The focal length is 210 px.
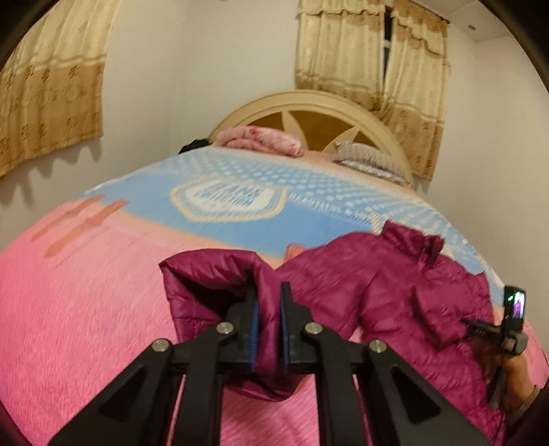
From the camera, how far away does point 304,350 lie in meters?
0.064

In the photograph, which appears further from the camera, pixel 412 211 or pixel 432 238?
pixel 412 211

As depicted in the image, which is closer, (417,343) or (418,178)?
(417,343)

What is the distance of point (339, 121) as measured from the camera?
1505 millimetres

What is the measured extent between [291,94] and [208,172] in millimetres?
1252

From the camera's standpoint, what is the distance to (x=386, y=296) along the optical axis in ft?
0.892

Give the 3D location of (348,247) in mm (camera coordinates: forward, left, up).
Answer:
(390, -157, -27)

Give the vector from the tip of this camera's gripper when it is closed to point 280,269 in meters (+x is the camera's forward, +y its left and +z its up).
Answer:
(0.193, -0.019, -0.021)

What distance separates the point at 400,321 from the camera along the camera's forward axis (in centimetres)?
23.2

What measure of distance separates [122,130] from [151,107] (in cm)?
39.5

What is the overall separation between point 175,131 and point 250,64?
1008 mm

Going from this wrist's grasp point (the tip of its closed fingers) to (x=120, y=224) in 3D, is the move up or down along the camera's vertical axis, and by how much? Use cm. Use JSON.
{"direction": "up", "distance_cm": 5.4}

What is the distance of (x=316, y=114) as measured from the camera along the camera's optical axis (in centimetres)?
151.5

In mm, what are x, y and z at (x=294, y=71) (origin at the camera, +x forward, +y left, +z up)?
(1424, -230, 1407)

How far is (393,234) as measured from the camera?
0.449 metres

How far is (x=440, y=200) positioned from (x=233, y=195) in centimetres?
211.1

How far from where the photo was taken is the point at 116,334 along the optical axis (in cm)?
18.3

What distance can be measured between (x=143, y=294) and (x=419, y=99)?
2.213 metres

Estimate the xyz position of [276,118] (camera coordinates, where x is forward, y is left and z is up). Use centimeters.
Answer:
(159.7, -6.8, 97.3)

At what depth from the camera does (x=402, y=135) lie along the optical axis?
56.72 inches

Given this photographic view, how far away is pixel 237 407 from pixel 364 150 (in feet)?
5.474

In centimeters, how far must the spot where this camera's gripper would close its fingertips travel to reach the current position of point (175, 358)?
8.0

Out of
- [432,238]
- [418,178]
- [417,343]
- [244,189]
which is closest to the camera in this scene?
[417,343]

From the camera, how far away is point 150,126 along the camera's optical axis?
152.3 centimetres

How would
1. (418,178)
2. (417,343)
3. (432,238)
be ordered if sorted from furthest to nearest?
(418,178), (432,238), (417,343)

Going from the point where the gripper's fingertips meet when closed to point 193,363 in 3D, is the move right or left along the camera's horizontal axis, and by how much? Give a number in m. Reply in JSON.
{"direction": "left", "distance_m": 0.022}

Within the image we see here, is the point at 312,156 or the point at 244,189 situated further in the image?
the point at 312,156
